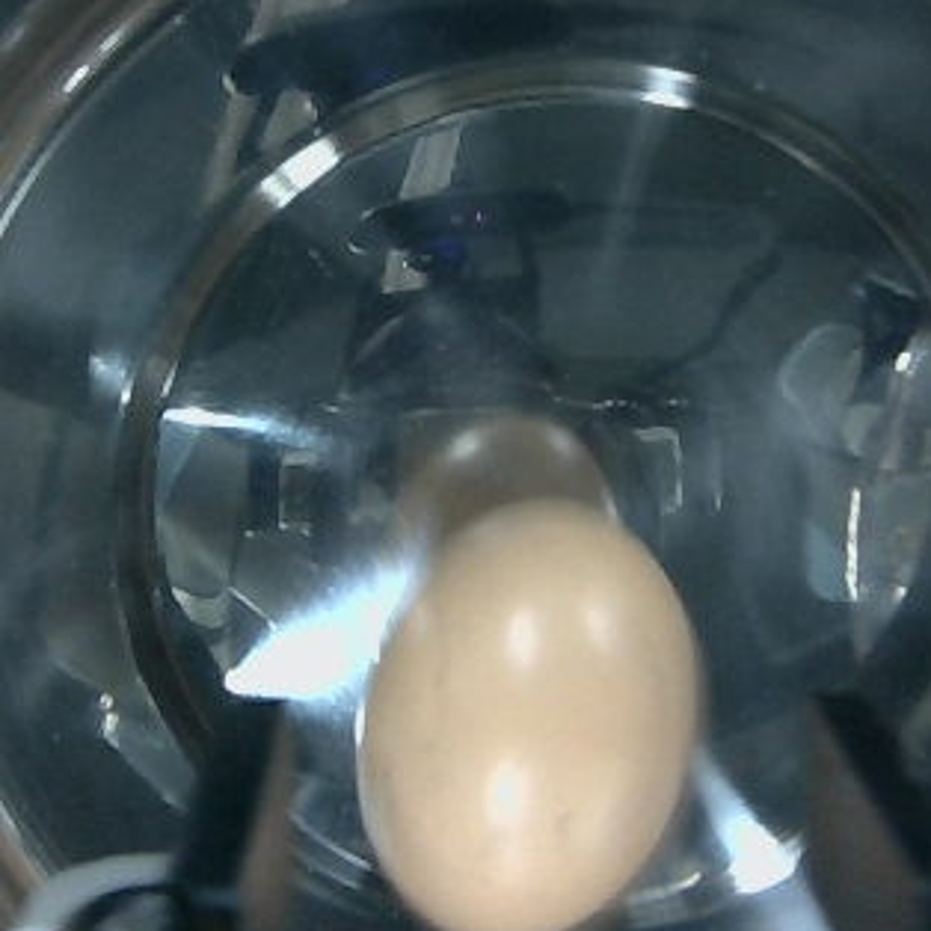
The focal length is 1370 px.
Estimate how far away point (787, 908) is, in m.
0.210
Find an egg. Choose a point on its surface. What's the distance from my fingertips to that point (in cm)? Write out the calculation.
Where the fingertips would meet: at (541, 776), depth ≈ 16.0 cm
Egg: at (535, 686), depth ≈ 15.3 cm
Ahead = object depth - fingertip depth = 15.3 - 16.0 = -0.7 cm
Right of the fingertips ≈ -0.1 cm
Down from the fingertips ≈ -1.3 cm
Total distance = sqrt(ahead^2 + right^2 + down^2) = sqrt((-0.7)^2 + (-0.1)^2 + (-1.3)^2) = 1.5 cm
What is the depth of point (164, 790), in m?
0.209
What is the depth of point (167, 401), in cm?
22.1
